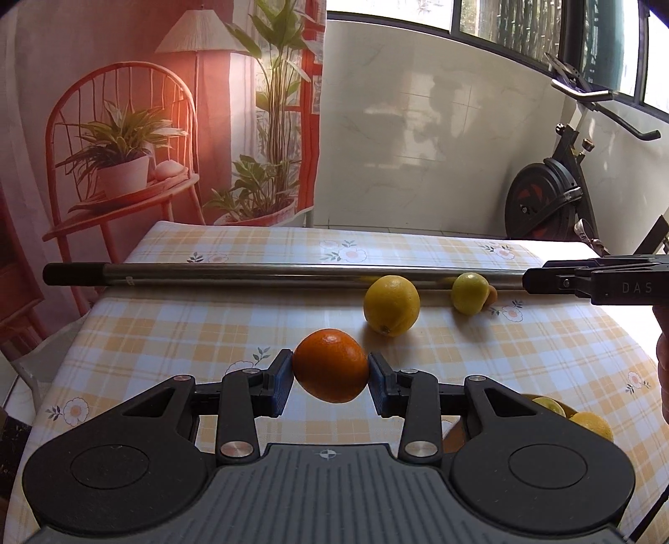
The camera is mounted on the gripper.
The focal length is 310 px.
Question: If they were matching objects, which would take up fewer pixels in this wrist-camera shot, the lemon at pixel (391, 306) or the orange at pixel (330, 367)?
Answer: The lemon

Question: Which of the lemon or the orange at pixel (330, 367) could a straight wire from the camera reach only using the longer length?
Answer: The lemon

